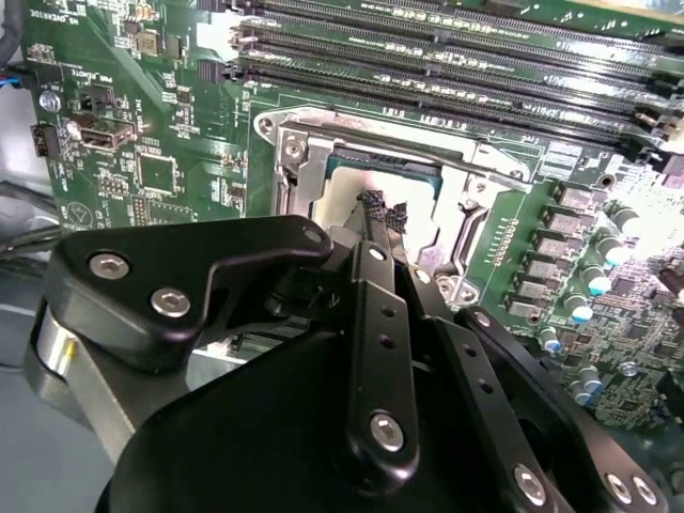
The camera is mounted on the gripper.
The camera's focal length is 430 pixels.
In this image, the depth of the point at x=321, y=192 is roughly 6.4 inches.
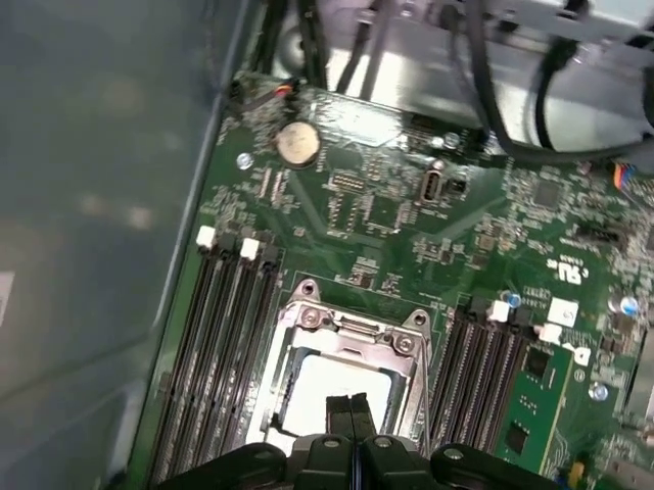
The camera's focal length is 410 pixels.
In this image, the depth of the point at x=425, y=27 is roughly 8.3 inches.
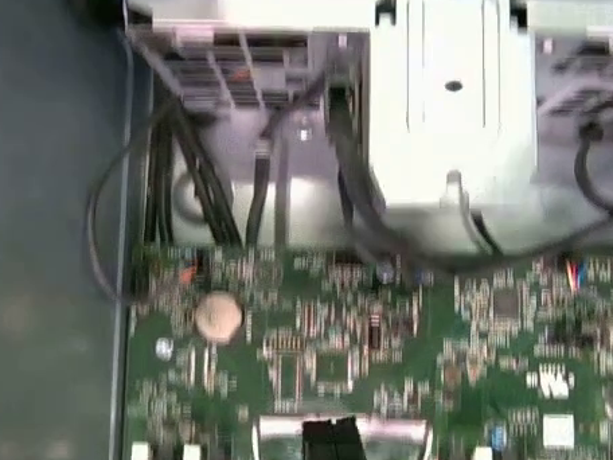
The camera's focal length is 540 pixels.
In this image, the depth of the point at x=20, y=237 is roughly 5.8 inches.
